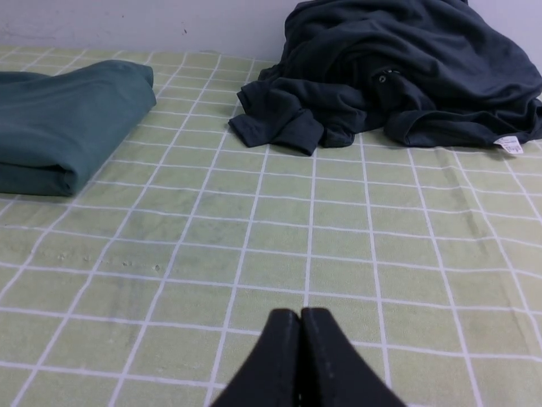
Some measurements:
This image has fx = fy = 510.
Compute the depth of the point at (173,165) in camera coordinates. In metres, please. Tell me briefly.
The depth is 0.480 m.
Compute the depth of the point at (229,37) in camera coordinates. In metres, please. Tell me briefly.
The depth is 0.747 m.
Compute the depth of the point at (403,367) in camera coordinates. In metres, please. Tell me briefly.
The depth is 0.291 m.
